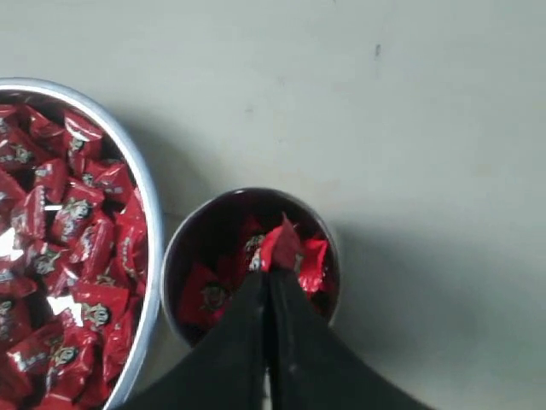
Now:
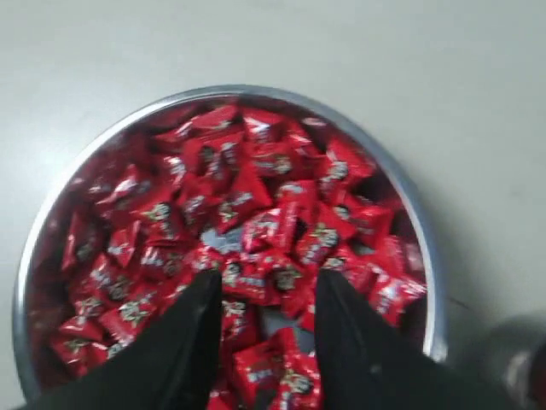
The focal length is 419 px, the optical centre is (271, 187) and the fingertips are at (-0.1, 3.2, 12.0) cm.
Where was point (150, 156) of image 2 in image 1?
out of view
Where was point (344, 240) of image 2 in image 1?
[95, 207]
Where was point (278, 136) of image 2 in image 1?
[17, 126]
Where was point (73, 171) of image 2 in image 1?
out of view
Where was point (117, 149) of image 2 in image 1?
out of view
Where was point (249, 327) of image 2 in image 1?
[18, 320]
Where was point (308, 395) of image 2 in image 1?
[73, 362]
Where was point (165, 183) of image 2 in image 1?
out of view
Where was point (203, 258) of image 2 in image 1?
out of view
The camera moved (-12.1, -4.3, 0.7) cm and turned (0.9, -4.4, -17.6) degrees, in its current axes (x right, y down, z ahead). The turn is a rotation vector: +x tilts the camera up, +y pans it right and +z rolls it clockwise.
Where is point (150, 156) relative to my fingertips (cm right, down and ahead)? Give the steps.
Match in image 1: out of view, so can't triangulate
Depth ≈ 27.1 cm
Right of the camera = (x - centre x) * depth / focal length = (150 - 271) * 27.1 / 419 = -7.8 cm
Down from the camera = (y - centre y) * depth / focal length = (156 - 187) * 27.1 / 419 = -2.0 cm
From the fingertips = (right, down, depth) - fingertips = (-7.8, -2.0, 27.1) - (-0.1, 3.2, 12.0) = (-7.7, -5.2, 15.1) cm
Would the fingertips close on that exact spot? no
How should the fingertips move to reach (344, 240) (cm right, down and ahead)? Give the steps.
Match in image 1: (95, 207)
Lens distortion: small
Corrected for the turn = (95, 207) rotated by (-0.9, 4.4, 17.6) degrees = (132, 165)
Parallax in x = 132 - 344 = -212 px
Pixels from centre = 132 - 271 = -139 px
Depth = (focal length * move right - pixels from centre * move ahead) / parallax = (419 * (-12.1) - (-139) * 0.7) / (-212) = (-5069.9 - (-97.3)) / (-212) = -4972.6 / (-212) = 23.5 cm
Right of the camera = (x - centre x) * depth / focal length = (344 - 271) * 23.5 / 419 = 4.1 cm
Down from the camera = (y - centre y) * depth / focal length = (240 - 187) * 23.5 / 419 = 3.0 cm
From the fingertips = (right, down, depth) - fingertips = (4.1, 3.0, 23.5) - (-0.1, 3.2, 12.0) = (4.2, -0.2, 11.5) cm
Would the fingertips close on that exact spot? no
